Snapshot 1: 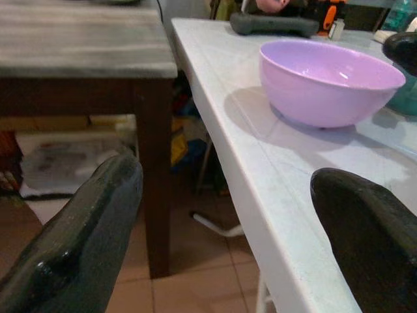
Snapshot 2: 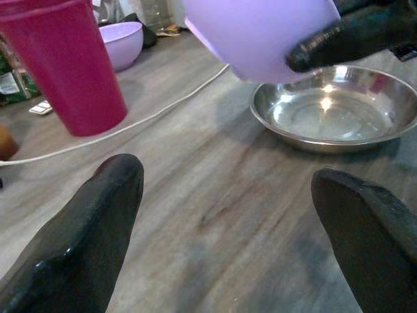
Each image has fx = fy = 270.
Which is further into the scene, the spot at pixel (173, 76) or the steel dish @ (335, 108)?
The spot at pixel (173, 76).
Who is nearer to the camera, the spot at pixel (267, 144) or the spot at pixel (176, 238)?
The spot at pixel (176, 238).
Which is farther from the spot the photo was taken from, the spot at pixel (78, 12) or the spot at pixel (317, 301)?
The spot at pixel (78, 12).
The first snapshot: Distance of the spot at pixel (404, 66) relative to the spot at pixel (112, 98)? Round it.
Approximately 14 inches.
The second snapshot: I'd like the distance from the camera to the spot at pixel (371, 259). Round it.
Approximately 3 inches.
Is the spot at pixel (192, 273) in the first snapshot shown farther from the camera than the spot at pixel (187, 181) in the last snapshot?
Yes.
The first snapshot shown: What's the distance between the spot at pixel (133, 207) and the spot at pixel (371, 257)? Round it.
Approximately 3 inches.
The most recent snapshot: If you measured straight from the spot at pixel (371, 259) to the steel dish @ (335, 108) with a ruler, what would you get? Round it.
Approximately 10 inches.
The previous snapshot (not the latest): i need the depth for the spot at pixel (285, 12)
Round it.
Approximately 26 inches.
